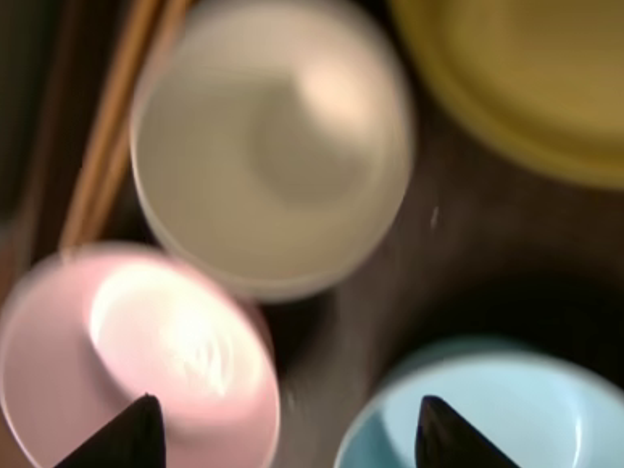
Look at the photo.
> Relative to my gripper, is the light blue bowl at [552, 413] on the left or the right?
right
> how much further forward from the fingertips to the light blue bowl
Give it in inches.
approx. 4.0 inches
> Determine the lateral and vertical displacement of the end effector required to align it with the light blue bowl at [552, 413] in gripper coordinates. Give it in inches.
4.5 inches to the right, 3.3 inches down
